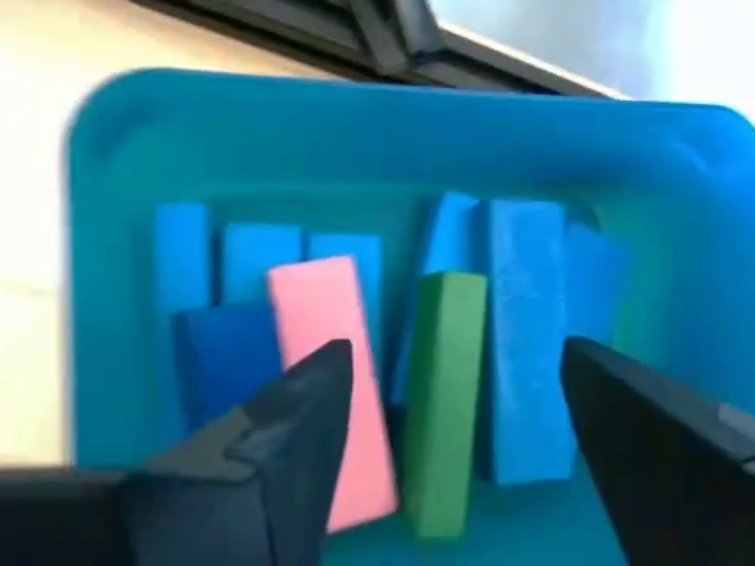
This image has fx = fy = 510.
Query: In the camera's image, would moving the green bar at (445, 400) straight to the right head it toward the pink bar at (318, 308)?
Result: no
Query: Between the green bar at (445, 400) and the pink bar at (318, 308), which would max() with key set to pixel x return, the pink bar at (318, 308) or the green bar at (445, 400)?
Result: the green bar
